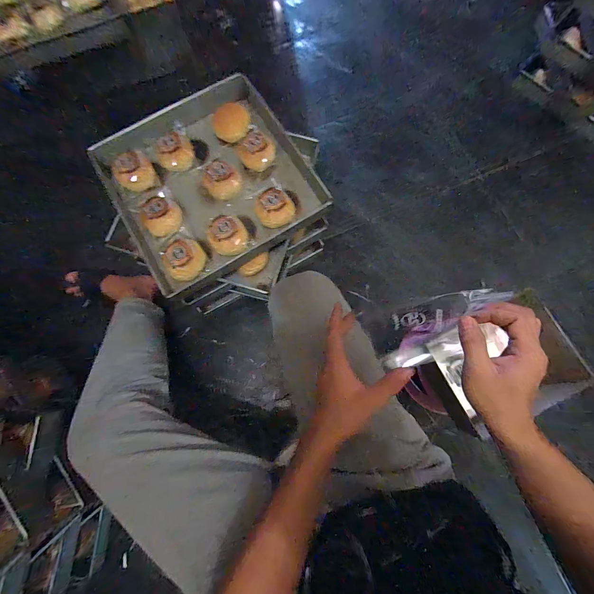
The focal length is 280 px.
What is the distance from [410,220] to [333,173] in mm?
300

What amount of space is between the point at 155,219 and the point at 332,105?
746 mm

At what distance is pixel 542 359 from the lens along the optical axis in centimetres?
29.1

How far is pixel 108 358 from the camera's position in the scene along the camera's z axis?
1.986ft

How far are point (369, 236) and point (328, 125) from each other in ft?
1.333

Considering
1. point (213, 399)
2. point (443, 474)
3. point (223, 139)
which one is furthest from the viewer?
point (213, 399)

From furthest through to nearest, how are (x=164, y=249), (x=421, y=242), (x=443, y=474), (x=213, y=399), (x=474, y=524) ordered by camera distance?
(x=421, y=242) → (x=213, y=399) → (x=164, y=249) → (x=443, y=474) → (x=474, y=524)

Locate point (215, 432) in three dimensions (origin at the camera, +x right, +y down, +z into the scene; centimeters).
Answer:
(-22.1, 36.6, 76.6)

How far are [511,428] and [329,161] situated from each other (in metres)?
0.899

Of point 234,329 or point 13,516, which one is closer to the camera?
point 13,516

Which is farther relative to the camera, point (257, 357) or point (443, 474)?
point (257, 357)

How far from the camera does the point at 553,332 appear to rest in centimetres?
59.5

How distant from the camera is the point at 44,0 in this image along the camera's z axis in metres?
0.822

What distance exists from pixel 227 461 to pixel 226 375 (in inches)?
14.40

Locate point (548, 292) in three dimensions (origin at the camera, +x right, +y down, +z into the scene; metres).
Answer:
(0.624, -0.011, 0.704)

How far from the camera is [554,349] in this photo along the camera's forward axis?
60.5cm

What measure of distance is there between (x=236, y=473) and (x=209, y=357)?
1.327 feet

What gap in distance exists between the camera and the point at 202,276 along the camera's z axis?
0.617 meters

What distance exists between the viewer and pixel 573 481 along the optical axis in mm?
285

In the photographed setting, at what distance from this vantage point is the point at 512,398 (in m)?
0.299

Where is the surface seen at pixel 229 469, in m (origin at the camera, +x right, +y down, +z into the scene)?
(-0.111, 0.284, 0.466)

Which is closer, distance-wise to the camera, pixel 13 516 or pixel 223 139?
pixel 13 516

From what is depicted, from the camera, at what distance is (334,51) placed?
1.010 metres
